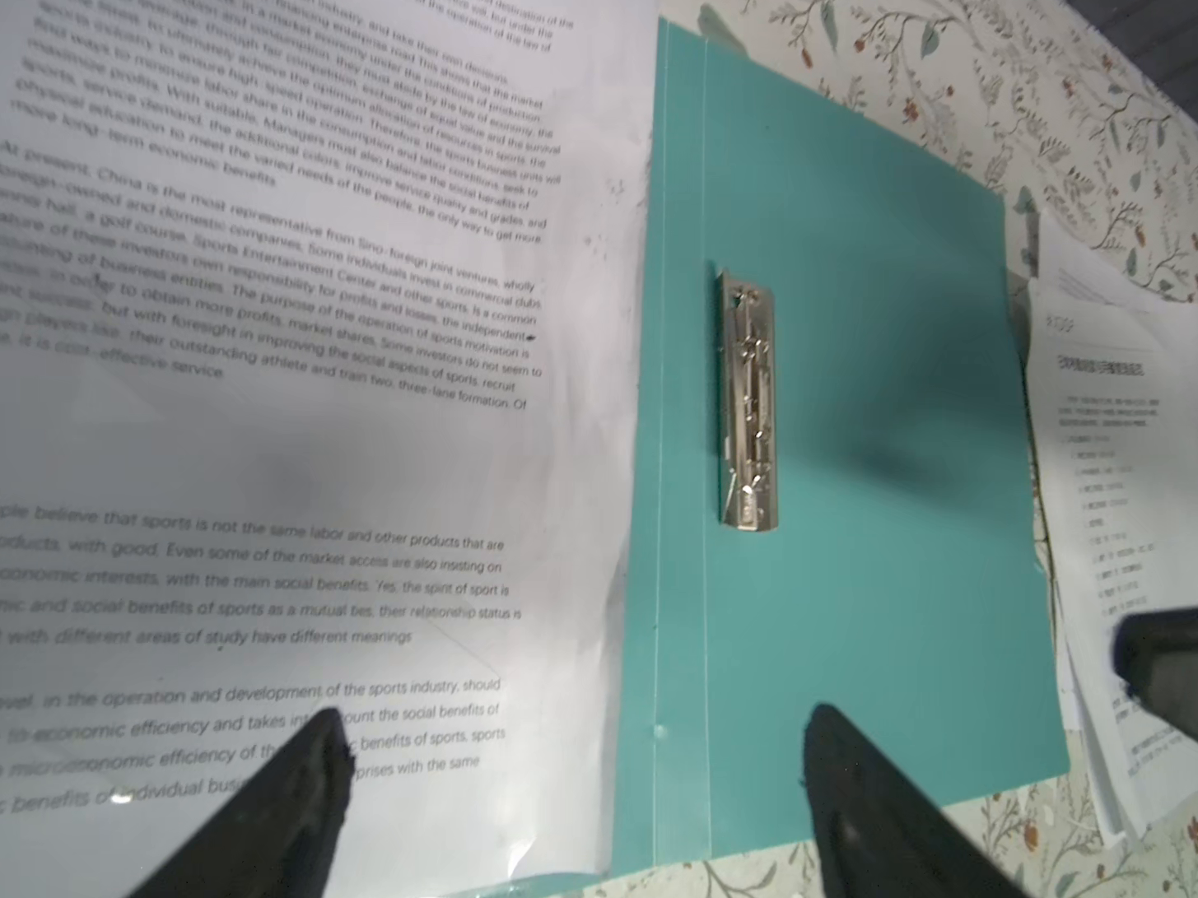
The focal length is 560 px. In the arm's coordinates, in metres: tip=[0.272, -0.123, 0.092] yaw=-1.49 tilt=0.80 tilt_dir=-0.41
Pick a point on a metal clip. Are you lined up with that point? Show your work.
Metal clip: pixel (746, 300)
Spot straight below the gripper: (452, 665)
Gap right in the image ≈ 0.118 m
Gap up in the image ≈ 0.127 m
Image right, in the arm's axes = (cos(yaw), sin(yaw)) = (cos(-1.49), sin(-1.49)) = (0.081, -0.997)
Image up, in the arm's axes = (-sin(yaw), cos(yaw)) = (0.997, 0.081)
Move = gap right × image right + gap up × image up = 0.118 × (0.081, -0.997) + 0.127 × (0.997, 0.081) = (0.136, -0.107) m
New position = tip + move = (0.272, -0.123) + (0.136, -0.107) = (0.408, -0.230) m
Distance to move = √(0.136² + (-0.107)²) = 0.173 m
Lined up (within 0.02 m)? 0.173 ≥ 0.02, so no
